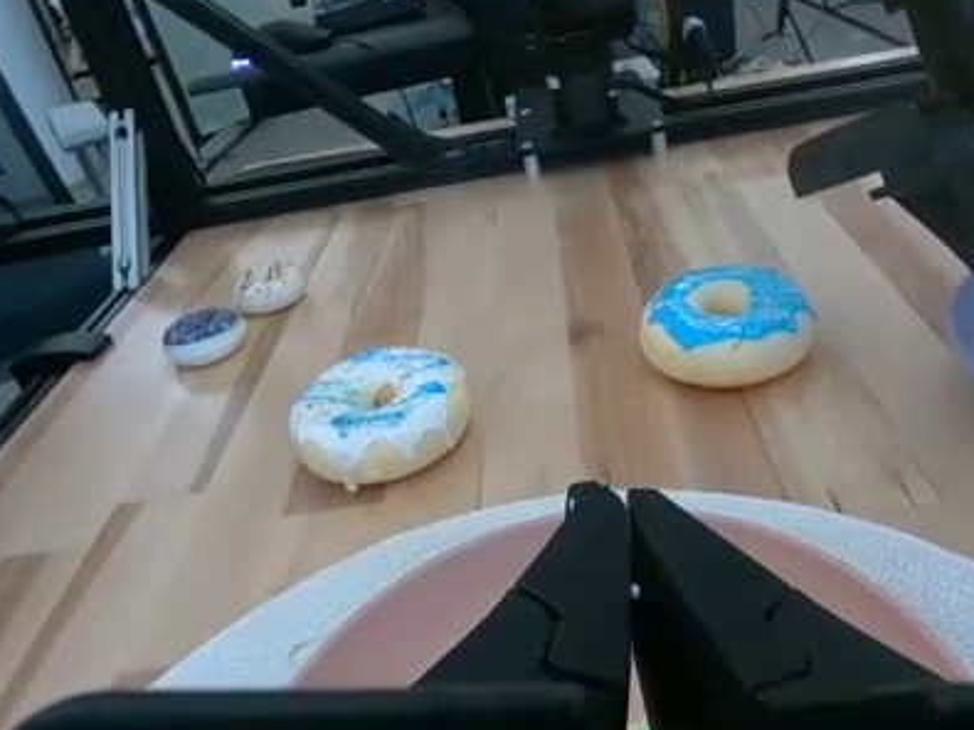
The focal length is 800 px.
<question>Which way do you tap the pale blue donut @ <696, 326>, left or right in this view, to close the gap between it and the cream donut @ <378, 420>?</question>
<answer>left</answer>
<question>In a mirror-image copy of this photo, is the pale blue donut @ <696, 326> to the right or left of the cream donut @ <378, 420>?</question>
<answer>left</answer>
